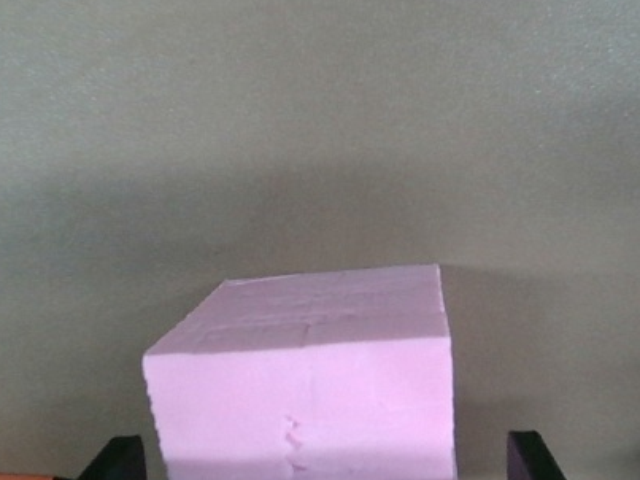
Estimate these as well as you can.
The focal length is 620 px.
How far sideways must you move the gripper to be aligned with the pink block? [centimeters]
Left by 0.1 cm.
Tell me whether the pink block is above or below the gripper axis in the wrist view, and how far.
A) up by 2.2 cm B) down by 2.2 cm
A
